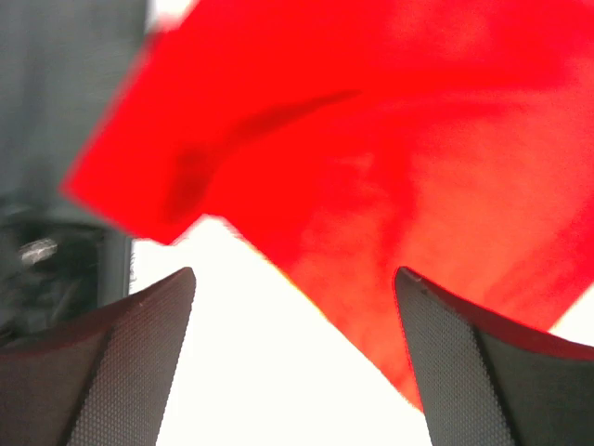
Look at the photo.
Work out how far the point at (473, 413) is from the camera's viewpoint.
8cm.

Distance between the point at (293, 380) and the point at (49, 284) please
roughly 19cm

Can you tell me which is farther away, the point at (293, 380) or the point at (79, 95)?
It's the point at (293, 380).

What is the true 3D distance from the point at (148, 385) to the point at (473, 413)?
About 9cm.

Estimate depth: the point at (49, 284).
The point at (49, 284) sits about 22cm away.

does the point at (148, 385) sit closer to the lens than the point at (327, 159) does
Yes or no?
Yes.

